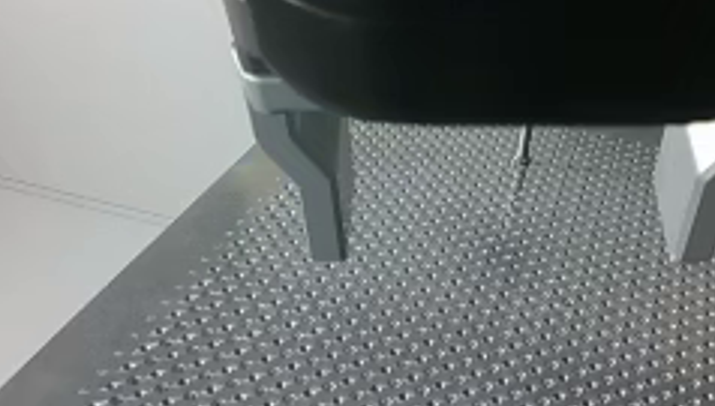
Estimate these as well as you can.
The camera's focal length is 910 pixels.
What's the distance to the spot at x=322, y=380 from the camera position?
(a) 624 mm
(b) 991 mm
(c) 1573 mm
(d) 393 mm
Answer:
(a) 624 mm
What's the depth of the spot at x=650, y=362 in this frame?
(a) 654 mm
(b) 313 mm
(c) 452 mm
Answer:
(a) 654 mm
Which one is farther, camera-wise: the spot at x=202, y=106 or the spot at x=596, y=401?
(a) the spot at x=202, y=106
(b) the spot at x=596, y=401
Answer:
(a) the spot at x=202, y=106
checking depth order, the spot at x=653, y=404 or the spot at x=166, y=133 nearer the camera?
(a) the spot at x=653, y=404
(b) the spot at x=166, y=133
Answer:
(a) the spot at x=653, y=404
Estimate the camera's range to the spot at x=707, y=284.
(a) 741 mm
(b) 394 mm
Answer:
(a) 741 mm
